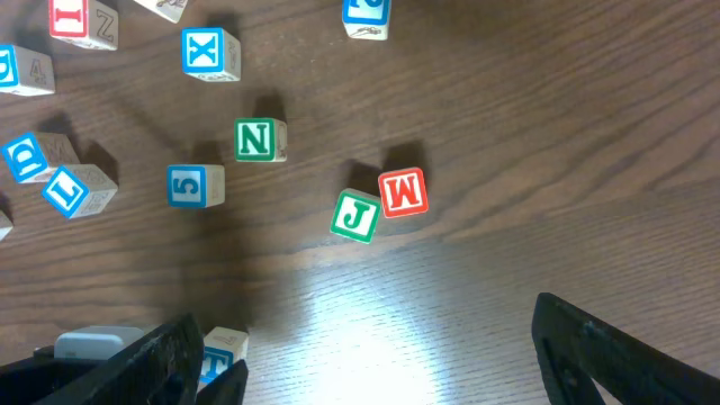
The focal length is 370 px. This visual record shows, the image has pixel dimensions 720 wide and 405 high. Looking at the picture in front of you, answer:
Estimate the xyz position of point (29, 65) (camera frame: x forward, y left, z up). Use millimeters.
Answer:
(278, 251, 104)

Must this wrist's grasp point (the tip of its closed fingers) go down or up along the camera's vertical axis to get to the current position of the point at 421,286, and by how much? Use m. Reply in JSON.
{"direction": "down", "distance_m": 0.032}

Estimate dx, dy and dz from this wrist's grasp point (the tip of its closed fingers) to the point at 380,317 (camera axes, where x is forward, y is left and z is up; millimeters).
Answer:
(197, -20, -59)

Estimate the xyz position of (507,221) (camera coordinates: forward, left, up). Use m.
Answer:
(0.273, -0.114, -0.015)

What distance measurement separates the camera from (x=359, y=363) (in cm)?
29.9

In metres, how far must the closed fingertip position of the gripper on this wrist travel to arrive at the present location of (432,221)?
0.19

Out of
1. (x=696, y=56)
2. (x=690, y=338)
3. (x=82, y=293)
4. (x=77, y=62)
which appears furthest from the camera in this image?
(x=82, y=293)

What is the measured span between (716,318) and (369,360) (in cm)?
25.9

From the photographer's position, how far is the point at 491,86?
26.4 cm

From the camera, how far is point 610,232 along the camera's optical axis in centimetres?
26.7

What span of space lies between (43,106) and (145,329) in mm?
206

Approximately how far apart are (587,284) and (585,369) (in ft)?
0.78

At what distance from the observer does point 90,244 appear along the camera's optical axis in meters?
0.31

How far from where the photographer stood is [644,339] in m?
0.27

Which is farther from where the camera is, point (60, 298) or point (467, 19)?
point (60, 298)

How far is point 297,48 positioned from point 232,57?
0.05 metres

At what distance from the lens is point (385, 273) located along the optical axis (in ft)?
0.94

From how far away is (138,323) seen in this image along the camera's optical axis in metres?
0.32

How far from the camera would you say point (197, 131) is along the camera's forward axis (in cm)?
29.0

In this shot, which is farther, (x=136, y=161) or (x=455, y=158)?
(x=136, y=161)

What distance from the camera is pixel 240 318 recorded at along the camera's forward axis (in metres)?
0.30

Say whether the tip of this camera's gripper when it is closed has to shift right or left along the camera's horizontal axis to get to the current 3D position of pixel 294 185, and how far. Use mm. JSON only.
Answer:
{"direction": "left", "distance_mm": 49}

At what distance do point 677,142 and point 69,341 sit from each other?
38.8cm

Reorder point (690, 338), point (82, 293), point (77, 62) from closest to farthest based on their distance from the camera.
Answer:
point (690, 338) → point (77, 62) → point (82, 293)

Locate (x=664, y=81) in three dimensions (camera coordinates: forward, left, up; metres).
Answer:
(0.252, -0.215, 0.083)

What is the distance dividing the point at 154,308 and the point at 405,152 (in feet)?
0.82

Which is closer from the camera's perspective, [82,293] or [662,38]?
[662,38]
